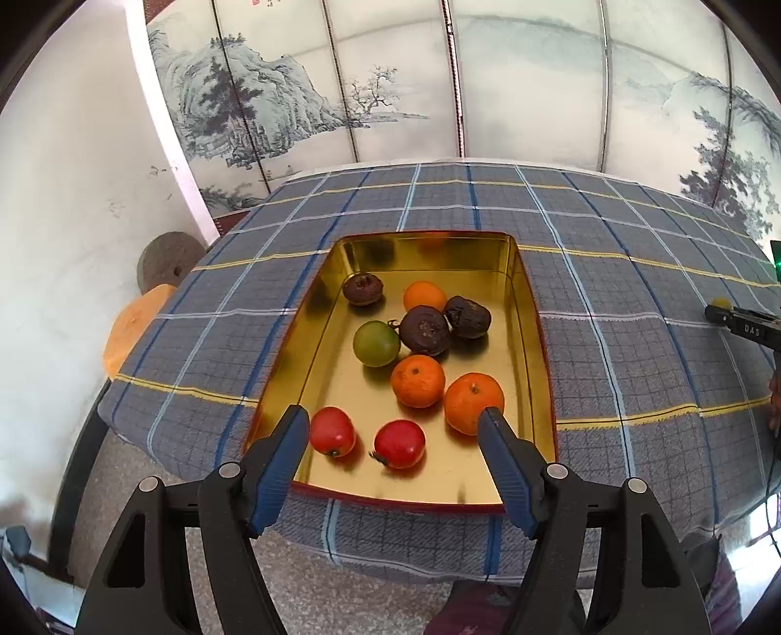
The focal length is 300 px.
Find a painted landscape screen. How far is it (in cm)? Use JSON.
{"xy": [293, 98], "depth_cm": 91.9}
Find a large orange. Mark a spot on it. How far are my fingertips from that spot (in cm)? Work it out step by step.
Where the fingertips would meet: pixel (391, 408), depth ~ 13.1 cm
Large orange: pixel (474, 403), depth ~ 17.3 cm
Ahead = object depth - fingertip depth = 17.3 - 13.1 = 4.2 cm
Right of the fingertips ~ 5.0 cm
Down from the fingertips ~ 0.9 cm
Total distance = sqrt(ahead**2 + right**2 + down**2) = sqrt(4.2**2 + 5.0**2 + 0.9**2) = 6.6 cm
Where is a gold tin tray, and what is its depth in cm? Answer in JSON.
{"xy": [530, 313], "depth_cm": 20.3}
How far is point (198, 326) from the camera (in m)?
0.314
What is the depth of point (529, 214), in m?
0.376
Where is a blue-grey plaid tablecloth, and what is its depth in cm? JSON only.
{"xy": [635, 313], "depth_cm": 23.1}
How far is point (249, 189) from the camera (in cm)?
130.0
